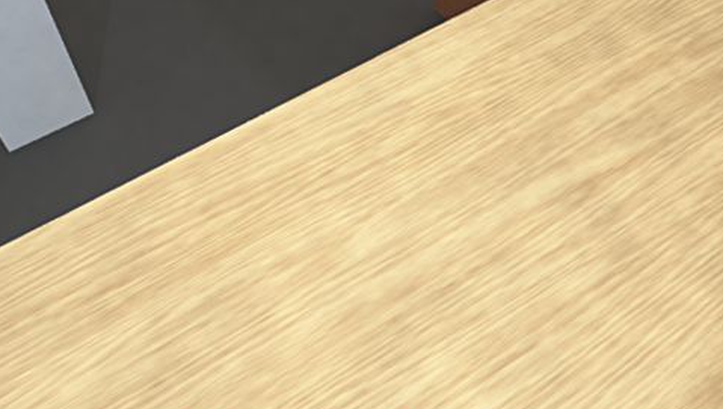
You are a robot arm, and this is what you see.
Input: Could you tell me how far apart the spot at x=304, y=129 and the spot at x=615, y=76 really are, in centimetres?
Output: About 28.7 cm apart.
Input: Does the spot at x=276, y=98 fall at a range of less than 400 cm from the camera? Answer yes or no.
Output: Yes
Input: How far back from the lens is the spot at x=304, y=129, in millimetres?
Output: It's roughly 560 mm from the lens.
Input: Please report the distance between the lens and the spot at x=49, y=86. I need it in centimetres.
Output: Close to 164.8 cm.
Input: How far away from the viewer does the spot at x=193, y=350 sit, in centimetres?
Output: Close to 43.5 cm.
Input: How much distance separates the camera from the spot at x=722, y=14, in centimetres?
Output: Around 66.3 cm.
